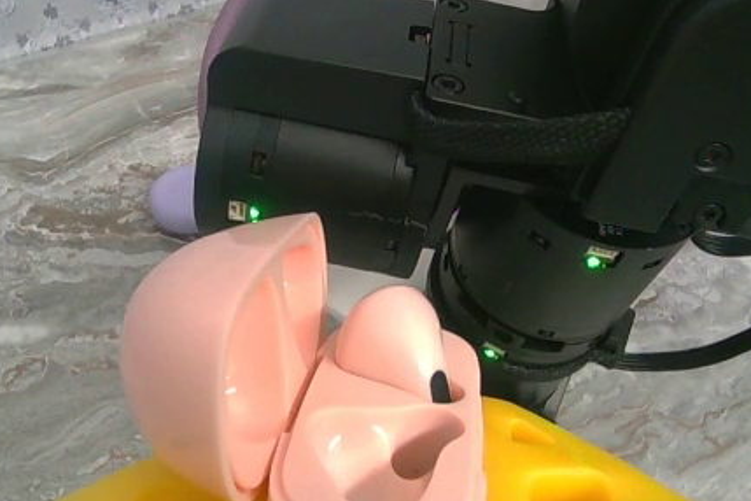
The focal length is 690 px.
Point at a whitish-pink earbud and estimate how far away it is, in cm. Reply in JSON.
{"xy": [389, 338], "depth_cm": 8.0}
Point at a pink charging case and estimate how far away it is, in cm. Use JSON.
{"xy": [245, 405], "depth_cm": 6.7}
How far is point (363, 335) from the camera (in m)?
0.081
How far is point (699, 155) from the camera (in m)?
0.129
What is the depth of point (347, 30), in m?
0.158
